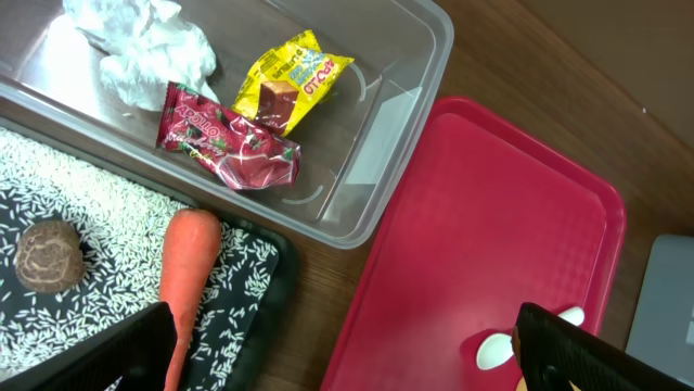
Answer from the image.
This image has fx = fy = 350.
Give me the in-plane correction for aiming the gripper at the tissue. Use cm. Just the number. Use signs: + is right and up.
[-13.4, 6.1]

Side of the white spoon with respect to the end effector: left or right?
right

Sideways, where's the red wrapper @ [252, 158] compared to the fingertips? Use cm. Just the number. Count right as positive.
-7.0

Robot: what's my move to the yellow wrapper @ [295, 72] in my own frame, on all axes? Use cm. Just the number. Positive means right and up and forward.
[-4.1, 3.8, 22.0]

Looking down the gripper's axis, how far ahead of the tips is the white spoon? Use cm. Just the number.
18.0

